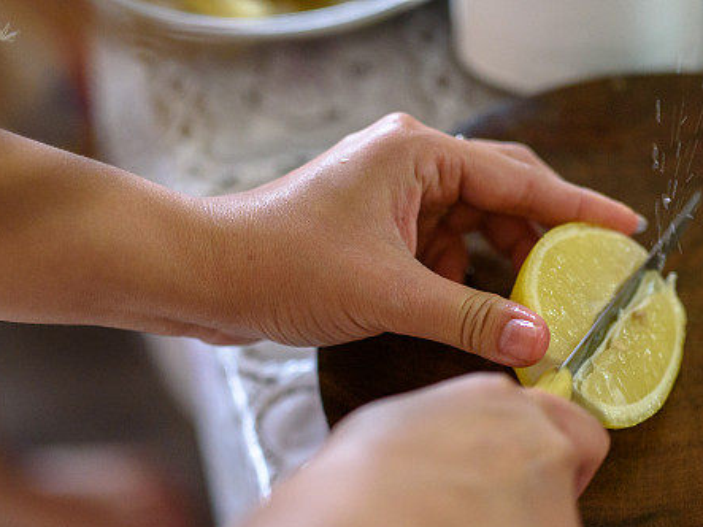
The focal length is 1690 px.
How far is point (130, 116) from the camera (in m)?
0.803
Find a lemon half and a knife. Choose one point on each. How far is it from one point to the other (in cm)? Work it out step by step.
Lemon half: at (576, 305), depth ~ 61.4 cm
Knife: at (616, 307), depth ~ 60.3 cm
Gap in the image plane ~ 1.4 cm
Depth gap = 61.4 - 60.3 = 1.1 cm
Total distance = sqrt(gap in the image plane**2 + depth gap**2) = sqrt(1.4**2 + 1.1**2) = 1.8 cm
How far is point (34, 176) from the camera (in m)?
0.585
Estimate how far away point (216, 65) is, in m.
0.816
